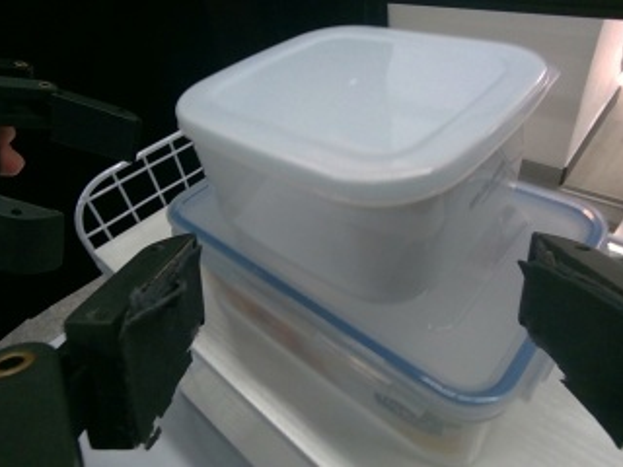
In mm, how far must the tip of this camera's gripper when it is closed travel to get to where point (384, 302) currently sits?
64

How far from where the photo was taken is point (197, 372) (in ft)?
1.473

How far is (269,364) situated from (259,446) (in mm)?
199

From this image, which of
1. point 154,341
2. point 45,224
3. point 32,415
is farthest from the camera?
point 45,224

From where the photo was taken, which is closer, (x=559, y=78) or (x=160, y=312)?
(x=160, y=312)

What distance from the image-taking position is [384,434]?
190mm

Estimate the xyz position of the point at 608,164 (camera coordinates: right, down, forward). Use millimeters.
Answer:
(1152, -268, 1591)

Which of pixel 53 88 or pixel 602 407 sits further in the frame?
pixel 53 88

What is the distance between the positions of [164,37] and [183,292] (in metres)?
1.197

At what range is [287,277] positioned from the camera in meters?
0.189

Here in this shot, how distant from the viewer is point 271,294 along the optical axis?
18.9 centimetres

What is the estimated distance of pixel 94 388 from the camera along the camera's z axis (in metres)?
0.064

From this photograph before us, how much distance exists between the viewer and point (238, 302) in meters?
0.239

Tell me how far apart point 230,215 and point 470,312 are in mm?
118

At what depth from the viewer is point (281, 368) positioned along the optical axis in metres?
0.224

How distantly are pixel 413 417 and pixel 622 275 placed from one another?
0.113 meters

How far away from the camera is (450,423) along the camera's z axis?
0.506ft

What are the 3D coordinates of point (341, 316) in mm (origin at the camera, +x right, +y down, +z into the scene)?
(12, 33, 168)

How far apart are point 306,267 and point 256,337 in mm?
75

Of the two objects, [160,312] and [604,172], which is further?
[604,172]

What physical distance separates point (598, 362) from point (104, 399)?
0.082 metres

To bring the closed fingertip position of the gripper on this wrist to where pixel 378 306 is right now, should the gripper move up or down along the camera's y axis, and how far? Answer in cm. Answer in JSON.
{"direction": "down", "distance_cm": 2.3}

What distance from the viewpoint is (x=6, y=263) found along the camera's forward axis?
0.136 meters

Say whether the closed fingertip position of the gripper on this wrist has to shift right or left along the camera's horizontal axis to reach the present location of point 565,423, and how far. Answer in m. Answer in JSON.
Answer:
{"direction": "right", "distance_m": 0.101}

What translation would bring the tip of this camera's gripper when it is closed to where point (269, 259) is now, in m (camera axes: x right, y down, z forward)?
(-0.032, 0.006, 0.086)

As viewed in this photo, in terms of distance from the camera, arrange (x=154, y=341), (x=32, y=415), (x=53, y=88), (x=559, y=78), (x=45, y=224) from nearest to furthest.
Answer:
(x=32, y=415), (x=154, y=341), (x=45, y=224), (x=53, y=88), (x=559, y=78)

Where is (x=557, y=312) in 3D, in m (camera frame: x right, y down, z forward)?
(0.049, 0.016, 0.083)
